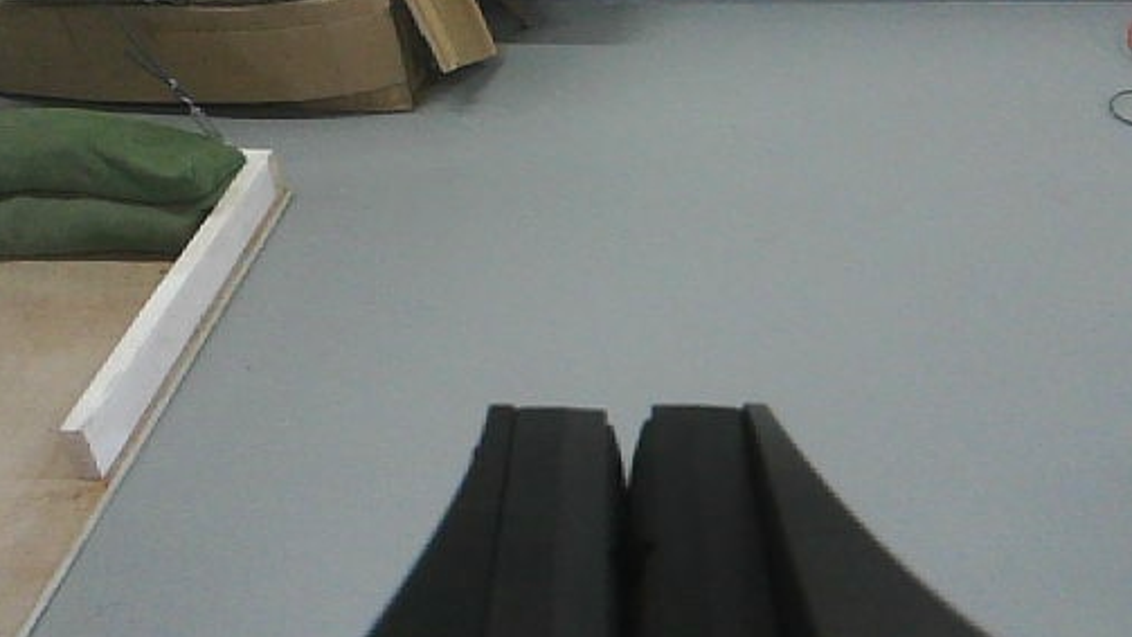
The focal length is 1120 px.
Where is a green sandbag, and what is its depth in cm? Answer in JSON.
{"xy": [30, 149], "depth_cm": 166.5}
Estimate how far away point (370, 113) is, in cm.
215.4
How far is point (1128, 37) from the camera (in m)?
2.360
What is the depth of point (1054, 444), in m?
1.366
